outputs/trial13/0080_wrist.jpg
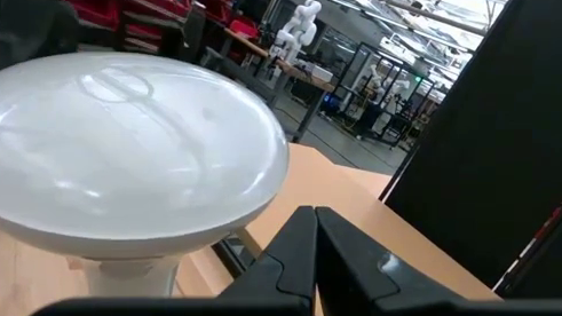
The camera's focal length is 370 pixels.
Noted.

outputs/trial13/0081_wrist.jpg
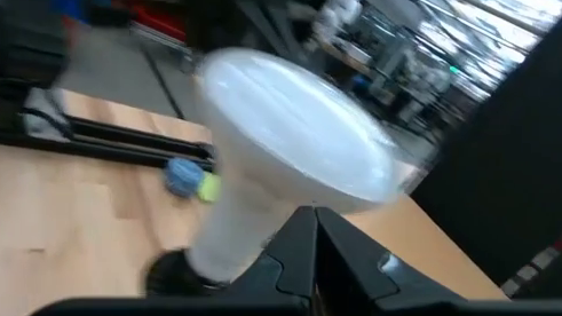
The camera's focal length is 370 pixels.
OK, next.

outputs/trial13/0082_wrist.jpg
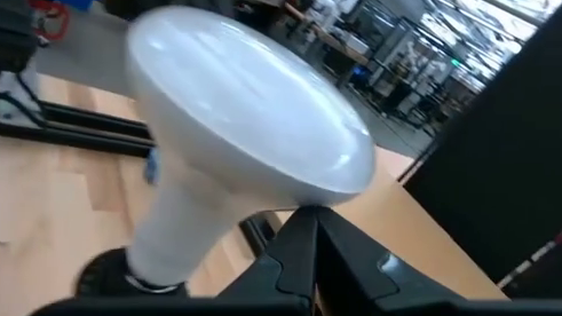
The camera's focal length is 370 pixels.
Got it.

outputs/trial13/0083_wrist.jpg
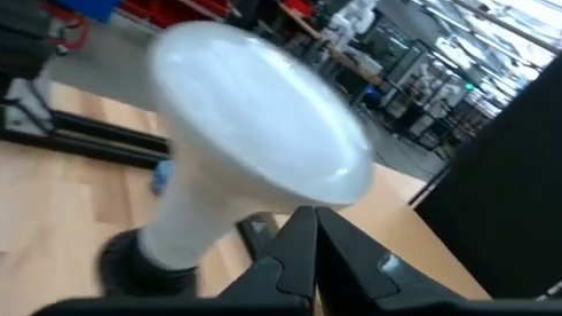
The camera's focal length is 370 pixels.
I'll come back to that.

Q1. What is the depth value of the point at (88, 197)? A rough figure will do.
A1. 466 mm

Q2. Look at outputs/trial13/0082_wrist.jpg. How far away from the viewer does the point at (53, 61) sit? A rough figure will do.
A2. 2121 mm

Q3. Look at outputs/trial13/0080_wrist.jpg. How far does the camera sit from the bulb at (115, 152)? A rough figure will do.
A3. 97 mm

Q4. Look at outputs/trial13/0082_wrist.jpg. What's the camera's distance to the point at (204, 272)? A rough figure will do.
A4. 478 mm

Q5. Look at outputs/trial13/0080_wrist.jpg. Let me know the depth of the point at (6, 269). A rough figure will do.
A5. 399 mm

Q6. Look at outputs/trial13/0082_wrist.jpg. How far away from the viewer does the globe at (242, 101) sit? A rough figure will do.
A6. 110 mm

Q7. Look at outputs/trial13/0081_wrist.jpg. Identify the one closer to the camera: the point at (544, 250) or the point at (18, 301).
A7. The point at (18, 301)

